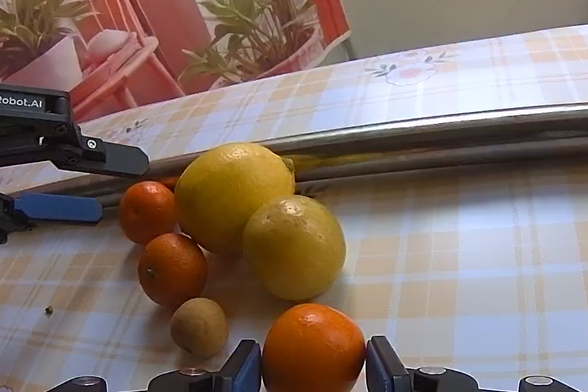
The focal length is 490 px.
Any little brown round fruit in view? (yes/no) yes
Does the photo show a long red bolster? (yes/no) no
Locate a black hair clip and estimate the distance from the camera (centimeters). not in frame
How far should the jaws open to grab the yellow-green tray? no yellow-green tray in this image
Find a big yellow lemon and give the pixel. <235, 197>
